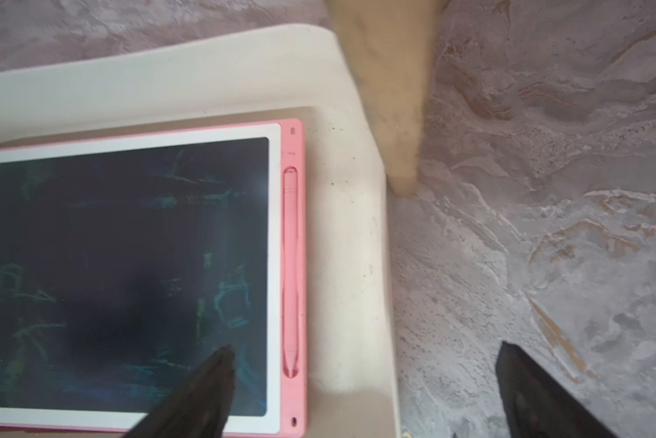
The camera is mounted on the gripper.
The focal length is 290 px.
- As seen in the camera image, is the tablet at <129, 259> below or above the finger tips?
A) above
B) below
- A
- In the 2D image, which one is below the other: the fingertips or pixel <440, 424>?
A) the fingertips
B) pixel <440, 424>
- B
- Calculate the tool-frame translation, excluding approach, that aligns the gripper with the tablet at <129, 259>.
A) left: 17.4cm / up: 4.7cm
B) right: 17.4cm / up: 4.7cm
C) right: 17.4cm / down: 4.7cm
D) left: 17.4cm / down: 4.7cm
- D
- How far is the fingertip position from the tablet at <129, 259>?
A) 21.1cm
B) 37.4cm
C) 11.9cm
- A
